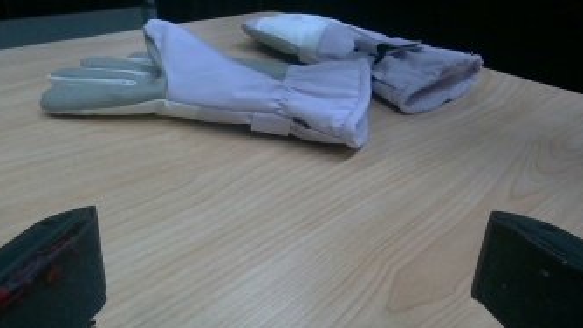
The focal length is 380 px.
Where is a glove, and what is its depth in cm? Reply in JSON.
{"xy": [423, 74], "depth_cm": 31.5}
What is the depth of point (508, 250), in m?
0.08
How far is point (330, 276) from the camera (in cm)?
17.1
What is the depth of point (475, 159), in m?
0.26
